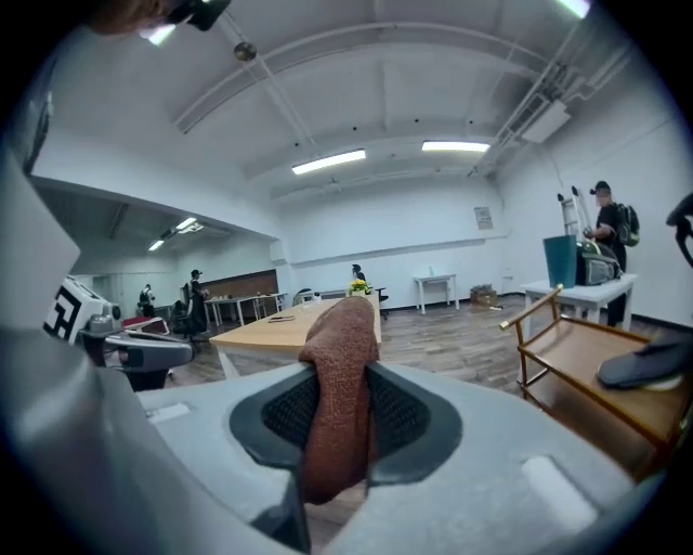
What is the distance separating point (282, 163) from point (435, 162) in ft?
10.204

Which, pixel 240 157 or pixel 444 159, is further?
pixel 444 159

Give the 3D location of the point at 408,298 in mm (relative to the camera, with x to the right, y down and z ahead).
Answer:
(1365, 427, 3600)

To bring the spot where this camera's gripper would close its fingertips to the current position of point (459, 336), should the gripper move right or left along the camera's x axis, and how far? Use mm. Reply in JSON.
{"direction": "right", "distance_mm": 1451}

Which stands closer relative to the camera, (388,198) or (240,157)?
(240,157)

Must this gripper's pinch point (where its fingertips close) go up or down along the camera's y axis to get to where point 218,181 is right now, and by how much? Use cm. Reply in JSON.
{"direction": "up", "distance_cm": 166.2}

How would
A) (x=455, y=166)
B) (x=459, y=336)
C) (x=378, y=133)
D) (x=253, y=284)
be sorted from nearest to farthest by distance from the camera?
(x=459, y=336), (x=378, y=133), (x=455, y=166), (x=253, y=284)

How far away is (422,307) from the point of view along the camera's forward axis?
310.9 centimetres

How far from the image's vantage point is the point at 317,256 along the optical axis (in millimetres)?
3799

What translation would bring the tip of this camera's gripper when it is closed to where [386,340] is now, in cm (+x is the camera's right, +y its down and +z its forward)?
(52.2, 79.7, 206.7)

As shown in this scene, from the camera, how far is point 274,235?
3487 mm

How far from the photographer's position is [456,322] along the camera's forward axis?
2321 mm

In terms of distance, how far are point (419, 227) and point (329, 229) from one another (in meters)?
2.049

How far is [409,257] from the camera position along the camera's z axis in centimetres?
354.3

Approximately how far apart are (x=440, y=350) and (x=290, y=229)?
392.7 cm

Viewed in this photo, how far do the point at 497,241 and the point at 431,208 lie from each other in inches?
73.16

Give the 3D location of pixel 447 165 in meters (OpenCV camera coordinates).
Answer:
(2.110, -2.455, 2.757)

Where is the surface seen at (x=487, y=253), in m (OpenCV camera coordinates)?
(3.291, -0.639, 3.169)

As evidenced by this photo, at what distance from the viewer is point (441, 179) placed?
3.195 m

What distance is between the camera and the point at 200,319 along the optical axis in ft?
7.653

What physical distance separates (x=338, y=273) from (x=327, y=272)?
0.267 m

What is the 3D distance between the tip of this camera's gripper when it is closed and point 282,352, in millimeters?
545

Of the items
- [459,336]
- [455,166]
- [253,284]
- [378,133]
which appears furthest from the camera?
[253,284]

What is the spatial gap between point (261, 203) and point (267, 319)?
3.141 meters

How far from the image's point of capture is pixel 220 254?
4298 millimetres

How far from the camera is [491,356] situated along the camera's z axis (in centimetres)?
123.5
